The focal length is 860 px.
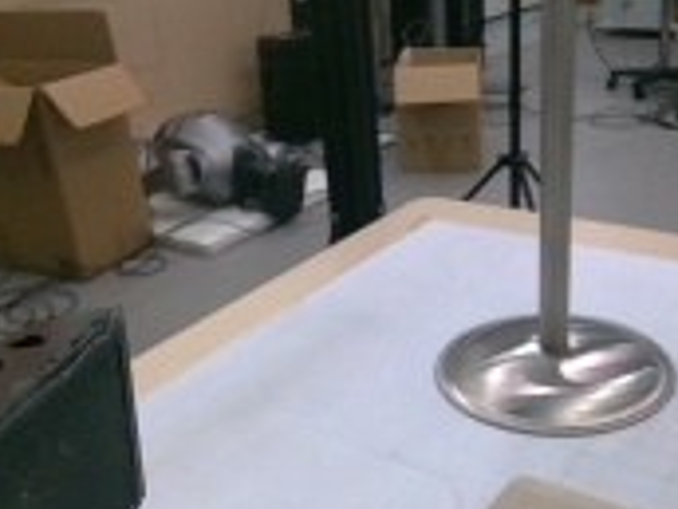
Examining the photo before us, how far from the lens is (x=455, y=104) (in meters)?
2.952

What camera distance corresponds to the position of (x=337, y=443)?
0.479 metres

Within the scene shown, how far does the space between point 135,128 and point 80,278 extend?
914 millimetres

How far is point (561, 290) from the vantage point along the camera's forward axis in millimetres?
515

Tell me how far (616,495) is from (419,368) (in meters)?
0.167

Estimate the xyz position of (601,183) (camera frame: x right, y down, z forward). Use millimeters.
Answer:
(882, -237, 2811)

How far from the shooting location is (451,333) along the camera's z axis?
589mm

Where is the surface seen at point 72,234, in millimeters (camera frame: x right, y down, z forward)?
(-699, -48, 2366)

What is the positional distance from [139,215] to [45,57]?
516mm

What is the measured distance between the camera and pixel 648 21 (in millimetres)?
4567

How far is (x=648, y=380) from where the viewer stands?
500mm

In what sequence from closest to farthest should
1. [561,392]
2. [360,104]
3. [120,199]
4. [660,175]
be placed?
[561,392]
[360,104]
[120,199]
[660,175]

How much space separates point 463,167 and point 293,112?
2.618 ft

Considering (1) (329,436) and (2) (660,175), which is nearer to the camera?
(1) (329,436)

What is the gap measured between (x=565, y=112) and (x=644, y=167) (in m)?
2.640

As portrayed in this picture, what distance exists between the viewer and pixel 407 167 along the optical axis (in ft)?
10.093

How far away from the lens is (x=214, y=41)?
3406 millimetres

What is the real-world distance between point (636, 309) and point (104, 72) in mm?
2007

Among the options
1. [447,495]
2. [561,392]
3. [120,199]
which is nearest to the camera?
[447,495]

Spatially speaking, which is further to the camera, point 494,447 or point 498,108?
point 498,108

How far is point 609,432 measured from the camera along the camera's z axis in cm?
46.3

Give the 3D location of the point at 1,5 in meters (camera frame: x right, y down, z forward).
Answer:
(-1.004, -0.745, 2.736)

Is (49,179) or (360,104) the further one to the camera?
(49,179)
